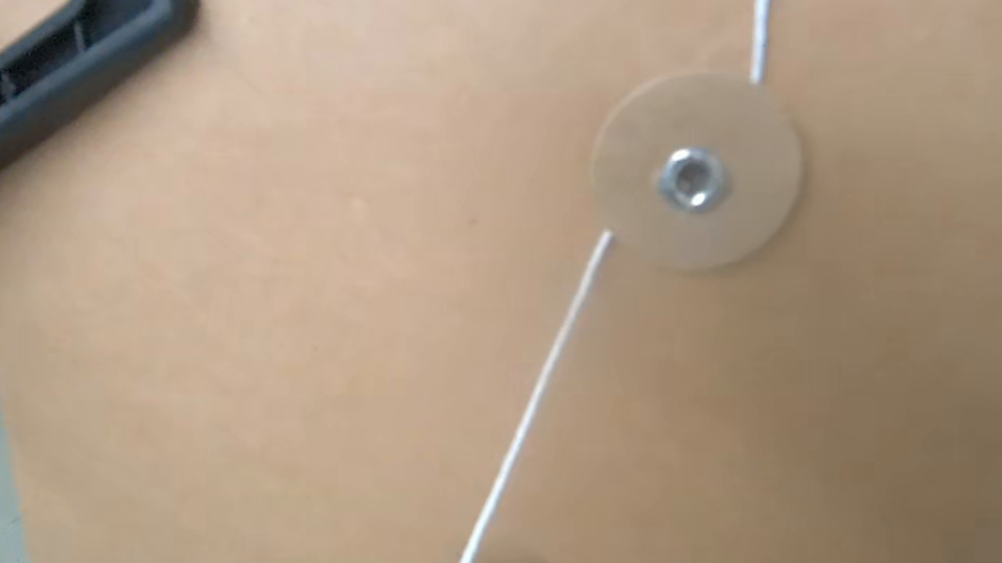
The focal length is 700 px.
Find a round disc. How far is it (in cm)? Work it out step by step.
Position in the image: (707, 119)
Opposite edges: (592, 171), (802, 171)
Span in pixels = 802 - 592 = 210 px
True span ≈ 2.3 cm
Distance = focal length × true span / span in pixels = 700 × 2.3 / 210 = 7.7 cm
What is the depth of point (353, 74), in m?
0.094
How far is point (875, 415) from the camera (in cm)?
8.5
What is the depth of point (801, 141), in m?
0.078
